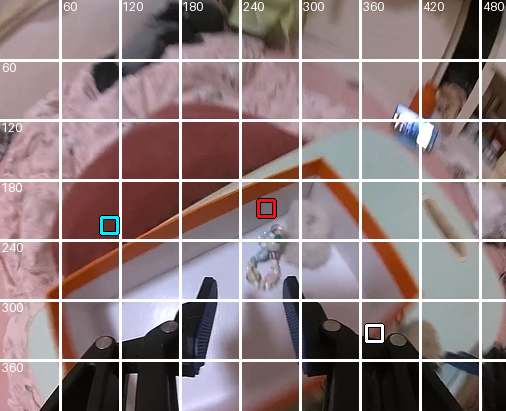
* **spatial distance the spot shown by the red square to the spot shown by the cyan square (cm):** 15.1
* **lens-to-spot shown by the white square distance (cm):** 10.1
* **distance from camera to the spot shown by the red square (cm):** 18.4
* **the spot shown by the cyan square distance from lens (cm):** 18.7
